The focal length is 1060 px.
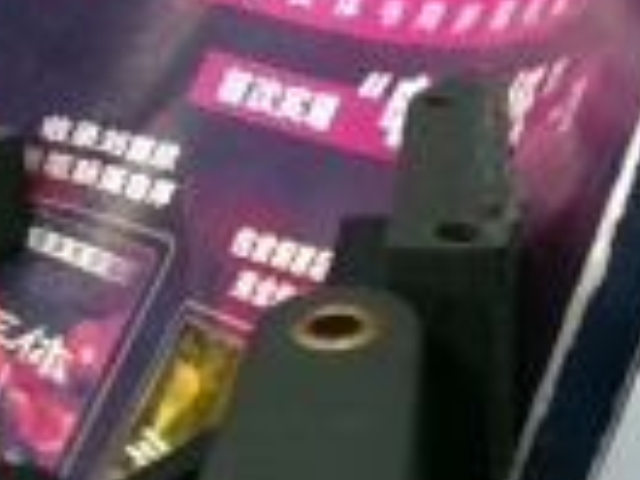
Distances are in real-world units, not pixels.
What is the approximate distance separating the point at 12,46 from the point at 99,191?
0.101 feet

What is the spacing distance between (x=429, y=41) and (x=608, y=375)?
103 mm

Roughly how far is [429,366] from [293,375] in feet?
0.044

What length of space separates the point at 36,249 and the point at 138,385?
30 mm

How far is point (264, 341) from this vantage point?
0.073 metres

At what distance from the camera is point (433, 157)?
9.1 cm

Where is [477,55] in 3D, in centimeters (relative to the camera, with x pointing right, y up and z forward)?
(2.6, 3.0, 17.0)

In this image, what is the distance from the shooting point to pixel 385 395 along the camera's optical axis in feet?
0.219

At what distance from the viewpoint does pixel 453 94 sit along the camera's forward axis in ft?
0.360

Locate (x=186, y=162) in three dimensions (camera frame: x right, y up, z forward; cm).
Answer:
(-2.2, 1.4, 18.9)

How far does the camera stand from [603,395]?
8.2 centimetres

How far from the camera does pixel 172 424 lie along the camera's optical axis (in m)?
0.188

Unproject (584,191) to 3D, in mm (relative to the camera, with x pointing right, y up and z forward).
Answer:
(22, 4, 86)

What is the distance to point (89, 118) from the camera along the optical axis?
0.634 feet

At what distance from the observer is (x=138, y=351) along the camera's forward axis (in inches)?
7.52

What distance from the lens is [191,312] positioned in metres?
0.188
